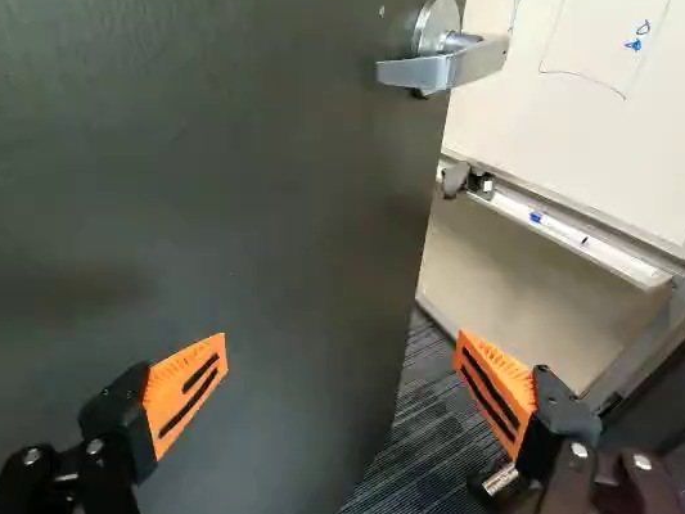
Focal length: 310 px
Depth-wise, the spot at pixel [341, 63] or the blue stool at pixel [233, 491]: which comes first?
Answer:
I can't answer that: there isn't a blue stool in the photo.
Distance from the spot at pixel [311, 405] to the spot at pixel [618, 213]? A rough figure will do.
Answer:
646 millimeters
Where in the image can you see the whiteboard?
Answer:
[605, 76]
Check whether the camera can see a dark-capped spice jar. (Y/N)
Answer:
N
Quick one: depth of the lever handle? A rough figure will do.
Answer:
250 millimeters
